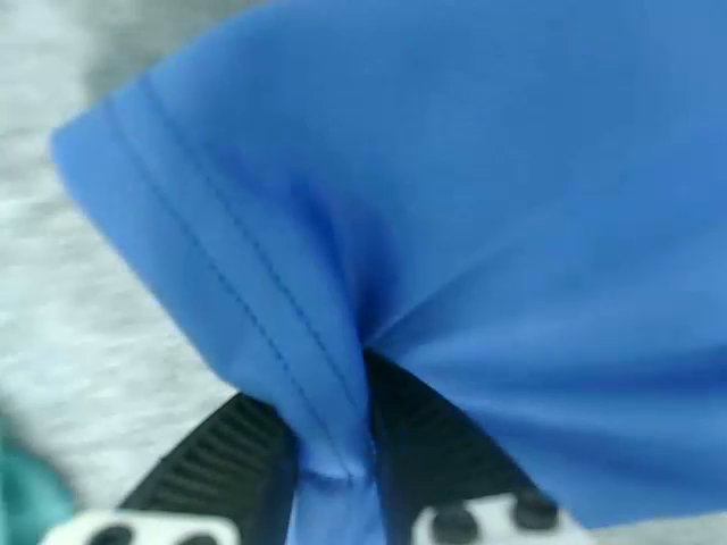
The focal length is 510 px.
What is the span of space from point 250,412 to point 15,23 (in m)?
0.084

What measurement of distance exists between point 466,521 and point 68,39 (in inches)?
4.15

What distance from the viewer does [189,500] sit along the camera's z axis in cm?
8.2

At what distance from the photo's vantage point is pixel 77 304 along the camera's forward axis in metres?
0.123

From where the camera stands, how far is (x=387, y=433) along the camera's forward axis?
10.0 cm

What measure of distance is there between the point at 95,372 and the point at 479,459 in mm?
100

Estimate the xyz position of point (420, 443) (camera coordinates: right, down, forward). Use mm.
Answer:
(11, 32, 96)

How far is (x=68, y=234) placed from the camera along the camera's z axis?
0.113 m

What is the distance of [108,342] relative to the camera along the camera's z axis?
0.423 ft

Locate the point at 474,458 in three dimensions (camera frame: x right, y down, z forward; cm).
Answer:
(2.0, 3.2, 9.1)

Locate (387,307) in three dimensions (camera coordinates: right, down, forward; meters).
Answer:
(0.006, 0.008, 0.124)

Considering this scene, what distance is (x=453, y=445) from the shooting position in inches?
3.71

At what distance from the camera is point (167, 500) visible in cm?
8.1

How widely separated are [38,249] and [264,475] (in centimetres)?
7.2

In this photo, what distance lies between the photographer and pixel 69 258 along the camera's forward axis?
0.380 ft

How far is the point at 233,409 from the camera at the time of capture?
10.5 centimetres
